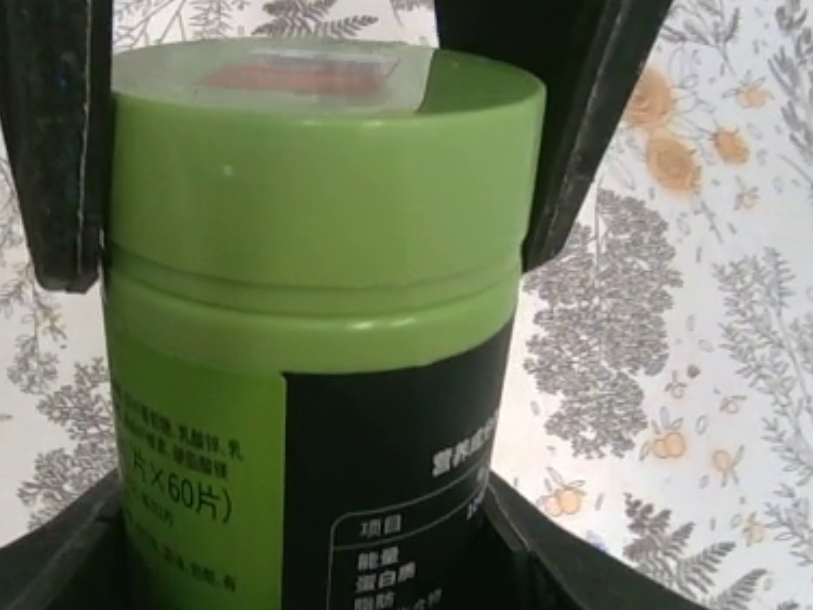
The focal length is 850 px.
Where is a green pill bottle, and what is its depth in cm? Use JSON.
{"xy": [318, 204], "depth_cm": 7.5}
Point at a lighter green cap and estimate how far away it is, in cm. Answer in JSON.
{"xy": [299, 163], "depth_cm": 7.3}
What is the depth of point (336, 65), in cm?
9.9
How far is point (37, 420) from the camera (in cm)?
31.2
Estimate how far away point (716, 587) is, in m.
0.356
